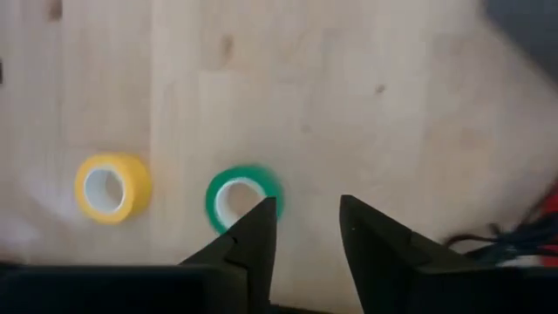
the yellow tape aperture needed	2.6 inches
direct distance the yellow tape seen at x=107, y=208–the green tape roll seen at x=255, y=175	5.4 inches
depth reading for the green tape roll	9.1 inches
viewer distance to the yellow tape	9.8 inches
